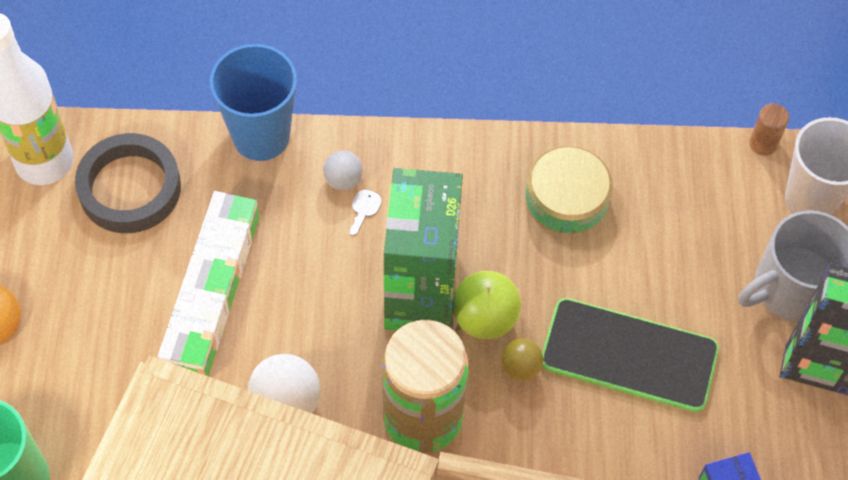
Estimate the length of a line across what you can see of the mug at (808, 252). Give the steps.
True size ≈ 10.8 cm
Edges: (775, 313), (829, 215)
Size in pixels = √((829 - 775)² + (313 - 215)²) = 112 px
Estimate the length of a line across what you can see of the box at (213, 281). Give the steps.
True size ≈ 5.0 cm
Edges: (186, 273), (236, 289)
Size in pixels = √((236 - 186)² + (289 - 273)²) = 52 px
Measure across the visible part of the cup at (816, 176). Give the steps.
True size ≈ 8.9 cm
Edges: (816, 120), (816, 210)
Size in pixels = 210 - 120 = 90 px
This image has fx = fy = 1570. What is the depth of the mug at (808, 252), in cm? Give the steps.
Depth = focal length · true size / size in pixels = 1570 · 10.8 / 112 = 151.4 cm
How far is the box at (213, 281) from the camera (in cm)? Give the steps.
Depth = focal length · true size / size in pixels = 1570 · 5.0 / 52 = 151.0 cm
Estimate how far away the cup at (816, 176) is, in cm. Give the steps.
Depth = focal length · true size / size in pixels = 1570 · 8.9 / 90 = 155.3 cm
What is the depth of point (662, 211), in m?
1.586
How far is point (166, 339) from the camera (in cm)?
146.9
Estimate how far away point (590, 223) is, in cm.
156.0
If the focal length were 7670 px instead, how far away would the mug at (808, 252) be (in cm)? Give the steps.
Depth = focal length · true size / size in pixels = 7670 · 10.8 / 112 = 739.6 cm
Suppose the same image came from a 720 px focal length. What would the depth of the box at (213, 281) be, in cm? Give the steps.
Depth = focal length · true size / size in pixels = 720 · 5.0 / 52 = 69.2 cm
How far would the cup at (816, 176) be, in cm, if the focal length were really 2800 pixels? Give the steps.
Depth = focal length · true size / size in pixels = 2800 · 8.9 / 90 = 276.9 cm
